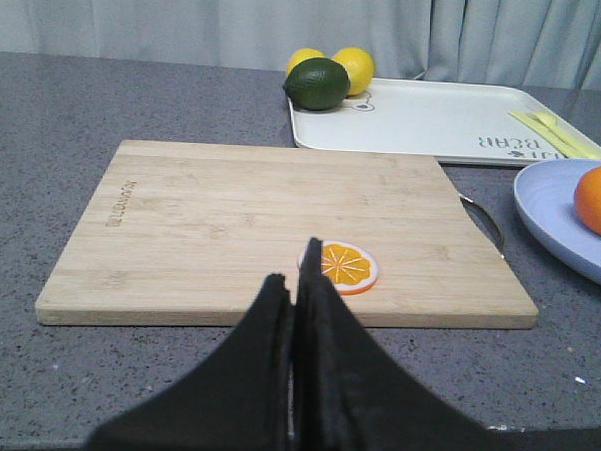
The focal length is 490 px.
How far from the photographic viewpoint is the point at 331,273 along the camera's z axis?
351 millimetres

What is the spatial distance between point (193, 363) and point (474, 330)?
18.8 centimetres

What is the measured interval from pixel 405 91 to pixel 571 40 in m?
0.316

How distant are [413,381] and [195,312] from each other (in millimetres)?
257

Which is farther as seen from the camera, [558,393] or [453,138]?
[453,138]

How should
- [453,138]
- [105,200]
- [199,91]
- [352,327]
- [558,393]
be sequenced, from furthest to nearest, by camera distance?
1. [199,91]
2. [453,138]
3. [105,200]
4. [558,393]
5. [352,327]

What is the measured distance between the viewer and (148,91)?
0.670 meters

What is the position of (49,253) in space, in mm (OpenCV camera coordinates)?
(-187, 20, 374)

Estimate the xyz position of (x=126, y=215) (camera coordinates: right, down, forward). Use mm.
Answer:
(-138, -8, 393)

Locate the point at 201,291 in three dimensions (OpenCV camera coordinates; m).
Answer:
(-0.065, 0.043, 0.330)

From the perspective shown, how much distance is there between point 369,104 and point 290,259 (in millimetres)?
398

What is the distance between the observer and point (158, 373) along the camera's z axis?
294 millimetres

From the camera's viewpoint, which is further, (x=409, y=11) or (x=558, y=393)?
(x=409, y=11)

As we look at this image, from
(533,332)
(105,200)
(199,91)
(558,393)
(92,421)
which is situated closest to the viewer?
(92,421)

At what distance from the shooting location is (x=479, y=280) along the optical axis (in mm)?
367

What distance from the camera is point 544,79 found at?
849mm

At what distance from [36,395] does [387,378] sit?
26.2 cm

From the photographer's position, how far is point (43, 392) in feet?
0.912

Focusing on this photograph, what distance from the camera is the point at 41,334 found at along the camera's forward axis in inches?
12.22

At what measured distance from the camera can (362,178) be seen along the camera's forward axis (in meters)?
0.479

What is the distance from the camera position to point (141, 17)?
73.3 cm

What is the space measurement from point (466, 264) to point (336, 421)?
0.335m

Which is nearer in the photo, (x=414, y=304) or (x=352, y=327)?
(x=352, y=327)
